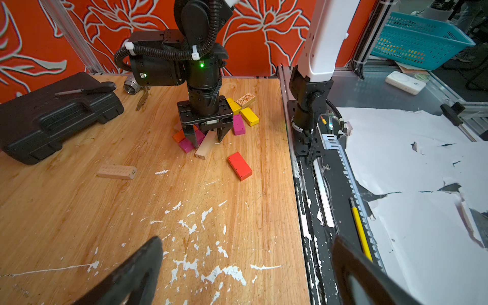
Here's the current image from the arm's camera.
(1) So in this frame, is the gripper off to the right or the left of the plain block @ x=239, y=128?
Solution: right
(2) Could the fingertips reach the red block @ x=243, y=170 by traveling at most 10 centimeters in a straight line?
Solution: no
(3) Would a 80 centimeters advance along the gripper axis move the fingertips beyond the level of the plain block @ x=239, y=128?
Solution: yes
